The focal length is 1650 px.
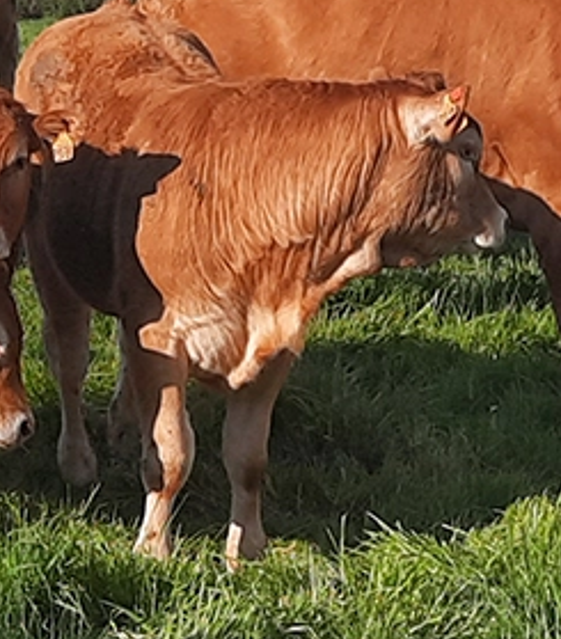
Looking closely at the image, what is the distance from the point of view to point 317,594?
15.6ft

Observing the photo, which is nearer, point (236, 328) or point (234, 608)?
point (234, 608)

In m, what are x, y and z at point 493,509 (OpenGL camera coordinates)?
(0.77, -0.68, -5.99)

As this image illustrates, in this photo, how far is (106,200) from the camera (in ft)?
19.5

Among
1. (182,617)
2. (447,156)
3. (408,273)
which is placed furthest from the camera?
(408,273)

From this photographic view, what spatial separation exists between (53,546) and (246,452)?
930 millimetres

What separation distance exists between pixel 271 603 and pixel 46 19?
83.6 feet

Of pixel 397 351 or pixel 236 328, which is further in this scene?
pixel 397 351

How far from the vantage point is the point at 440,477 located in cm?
626

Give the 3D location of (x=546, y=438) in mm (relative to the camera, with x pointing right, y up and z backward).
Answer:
(1078, -482, -6732)

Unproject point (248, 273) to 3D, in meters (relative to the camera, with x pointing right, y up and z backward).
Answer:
(-0.11, 0.16, -5.59)

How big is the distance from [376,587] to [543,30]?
12.2 ft

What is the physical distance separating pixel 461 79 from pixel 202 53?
1.33 meters

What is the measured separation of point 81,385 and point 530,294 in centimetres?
310

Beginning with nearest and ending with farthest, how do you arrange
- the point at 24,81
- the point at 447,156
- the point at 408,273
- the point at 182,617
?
the point at 182,617, the point at 447,156, the point at 24,81, the point at 408,273

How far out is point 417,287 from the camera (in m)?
8.55

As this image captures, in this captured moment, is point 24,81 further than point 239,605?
Yes

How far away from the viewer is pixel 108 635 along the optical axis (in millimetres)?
4562

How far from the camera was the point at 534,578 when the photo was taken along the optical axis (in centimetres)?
474

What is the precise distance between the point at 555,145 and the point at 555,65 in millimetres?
397

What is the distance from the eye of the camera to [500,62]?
775cm

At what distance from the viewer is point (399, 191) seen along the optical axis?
17.7 feet

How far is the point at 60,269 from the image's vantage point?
6.26m
